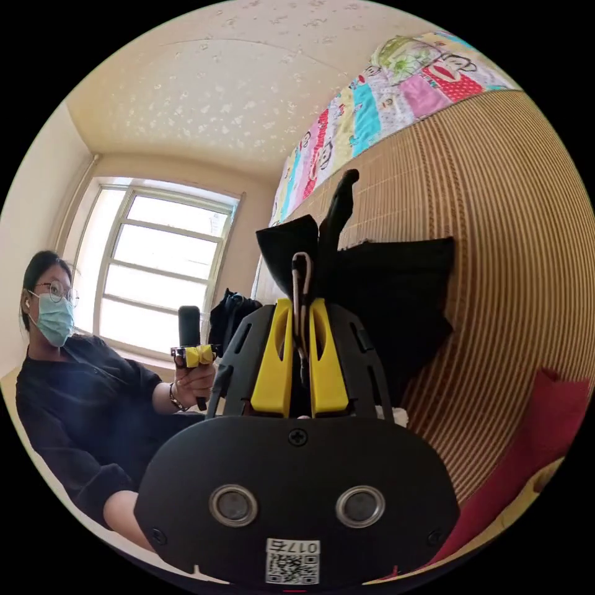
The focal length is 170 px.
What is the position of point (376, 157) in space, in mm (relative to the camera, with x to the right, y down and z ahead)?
(186, -347, 302)

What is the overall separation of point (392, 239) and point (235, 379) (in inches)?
11.59

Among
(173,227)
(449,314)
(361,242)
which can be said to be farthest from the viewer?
(173,227)

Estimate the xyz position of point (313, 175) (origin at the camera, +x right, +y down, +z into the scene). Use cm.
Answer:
(6.7, -54.9, 62.5)

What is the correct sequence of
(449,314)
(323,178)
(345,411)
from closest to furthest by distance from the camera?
(345,411) < (449,314) < (323,178)

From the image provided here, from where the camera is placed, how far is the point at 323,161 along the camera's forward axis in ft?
1.86

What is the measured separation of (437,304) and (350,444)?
206mm

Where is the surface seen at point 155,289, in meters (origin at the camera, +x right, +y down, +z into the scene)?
(-1.549, -0.163, 1.512)

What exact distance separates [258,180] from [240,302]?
57.21 inches

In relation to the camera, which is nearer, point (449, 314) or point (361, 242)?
point (449, 314)

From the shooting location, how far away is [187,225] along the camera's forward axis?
5.186ft

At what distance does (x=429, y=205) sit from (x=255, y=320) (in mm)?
286

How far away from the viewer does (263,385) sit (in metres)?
0.07

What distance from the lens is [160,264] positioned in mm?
1508

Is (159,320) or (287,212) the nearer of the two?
(287,212)

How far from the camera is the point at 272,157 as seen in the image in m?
1.21

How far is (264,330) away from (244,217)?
175.9cm

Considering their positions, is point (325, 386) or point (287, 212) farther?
point (287, 212)

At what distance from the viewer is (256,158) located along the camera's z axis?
124.4 centimetres

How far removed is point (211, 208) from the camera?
1622mm

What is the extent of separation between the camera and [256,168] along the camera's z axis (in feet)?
4.49

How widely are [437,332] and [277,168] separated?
70.60 inches

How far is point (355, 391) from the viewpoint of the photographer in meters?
0.06
